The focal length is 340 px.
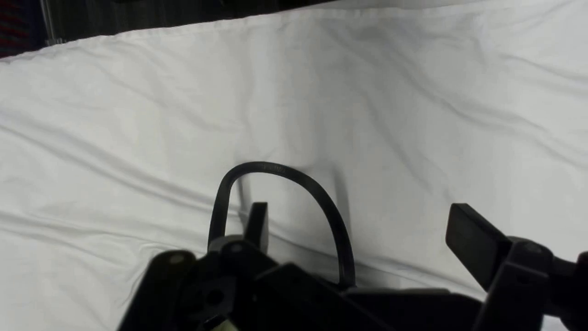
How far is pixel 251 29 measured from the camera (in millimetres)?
414

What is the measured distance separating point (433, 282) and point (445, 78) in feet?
0.86

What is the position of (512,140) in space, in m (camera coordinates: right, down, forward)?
(0.267, -0.034, 0.416)

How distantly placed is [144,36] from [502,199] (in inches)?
19.53

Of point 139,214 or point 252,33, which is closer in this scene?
point 252,33

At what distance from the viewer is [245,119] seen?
0.43m

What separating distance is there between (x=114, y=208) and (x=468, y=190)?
47.0 cm

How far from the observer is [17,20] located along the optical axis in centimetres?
113.8

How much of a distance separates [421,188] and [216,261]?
0.37 meters

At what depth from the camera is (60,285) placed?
1.596ft

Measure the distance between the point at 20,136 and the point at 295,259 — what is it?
15.91 inches

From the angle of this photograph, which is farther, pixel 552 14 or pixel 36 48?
pixel 36 48

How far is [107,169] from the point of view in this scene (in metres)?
0.45

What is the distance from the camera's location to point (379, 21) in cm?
40.5

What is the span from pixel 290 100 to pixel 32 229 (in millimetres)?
404

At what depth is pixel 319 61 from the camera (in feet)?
1.37

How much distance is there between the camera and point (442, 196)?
43.3 cm

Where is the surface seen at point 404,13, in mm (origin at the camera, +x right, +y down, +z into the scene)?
(130, -184, 402)

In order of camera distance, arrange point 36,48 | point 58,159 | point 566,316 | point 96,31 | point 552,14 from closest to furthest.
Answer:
point 566,316 < point 552,14 < point 58,159 < point 36,48 < point 96,31

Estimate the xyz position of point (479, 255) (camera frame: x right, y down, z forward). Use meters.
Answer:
(0.072, 0.035, 0.133)

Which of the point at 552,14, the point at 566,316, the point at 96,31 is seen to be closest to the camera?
the point at 566,316

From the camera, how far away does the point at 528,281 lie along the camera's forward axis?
3.60 inches

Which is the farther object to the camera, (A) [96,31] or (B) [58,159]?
(A) [96,31]
